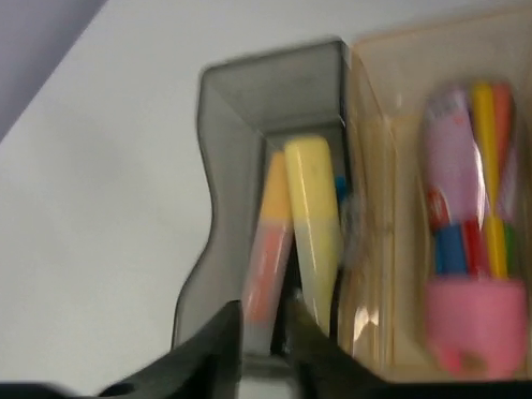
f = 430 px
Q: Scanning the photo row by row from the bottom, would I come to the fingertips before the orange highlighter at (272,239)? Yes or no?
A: Yes.
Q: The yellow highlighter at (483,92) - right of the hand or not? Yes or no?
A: Yes.
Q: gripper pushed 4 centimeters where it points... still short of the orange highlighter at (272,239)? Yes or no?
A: Yes.
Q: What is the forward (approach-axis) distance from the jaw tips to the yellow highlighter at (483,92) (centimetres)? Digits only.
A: 9.2
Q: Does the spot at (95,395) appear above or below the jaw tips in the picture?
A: Below.
